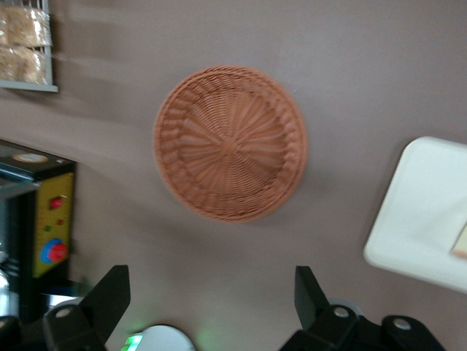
Q: Lining up with the basket near [230, 142] — what's the left/right and up/down move for the gripper? Give it in centimetres. Roughly is fine. Tell me briefly.
A: Slide 0 cm to the right and 6 cm up.
Q: The basket near [230, 142]: still ahead of the fingertips after they advance 59 cm in the direction they face?
A: No
